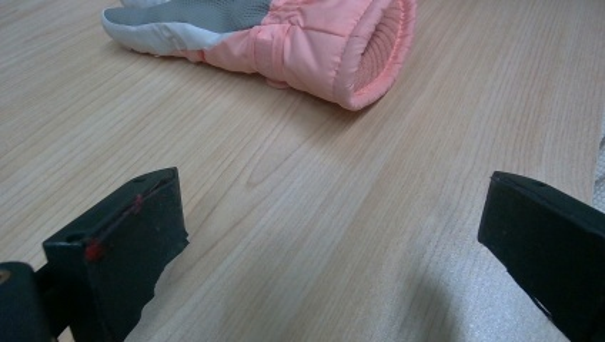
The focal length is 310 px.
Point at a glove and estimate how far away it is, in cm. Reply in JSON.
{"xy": [326, 46], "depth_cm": 13.8}
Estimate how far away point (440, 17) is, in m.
0.210
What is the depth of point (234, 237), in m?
0.124
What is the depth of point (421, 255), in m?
0.115
